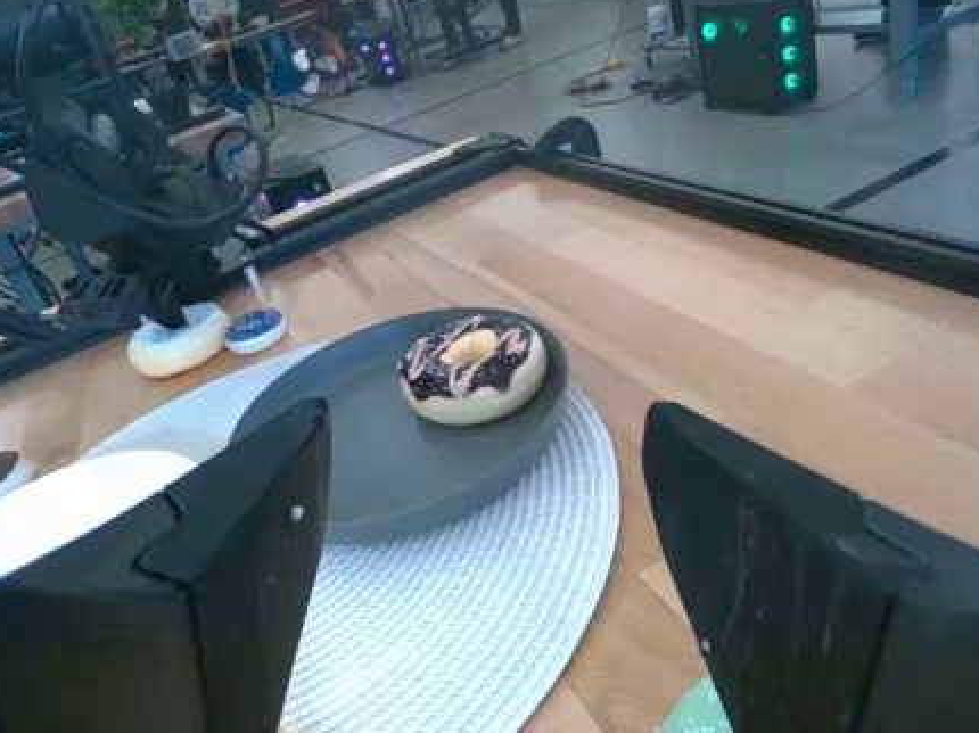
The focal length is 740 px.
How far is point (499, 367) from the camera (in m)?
0.38
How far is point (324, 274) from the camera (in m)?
0.68
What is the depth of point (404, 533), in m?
0.32
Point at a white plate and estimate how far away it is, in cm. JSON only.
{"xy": [53, 508], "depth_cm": 40.9}
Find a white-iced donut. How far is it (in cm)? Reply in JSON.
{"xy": [474, 367], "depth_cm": 38.9}
